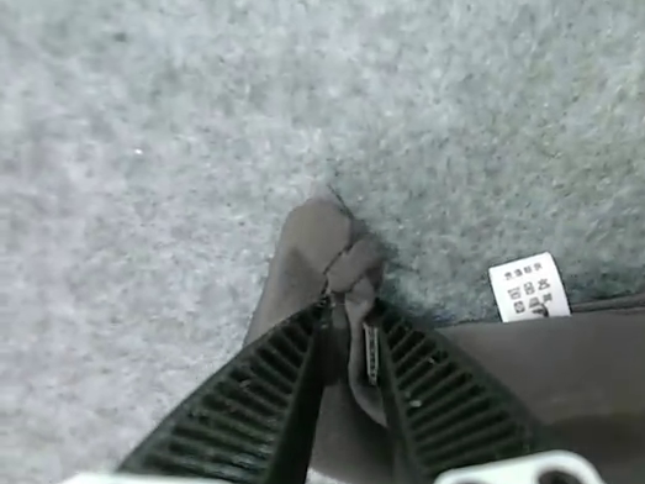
How far does the camera sit from the white label at (530, 287)?
A) 6 cm B) 28 cm C) 13 cm D) 3 cm
C) 13 cm
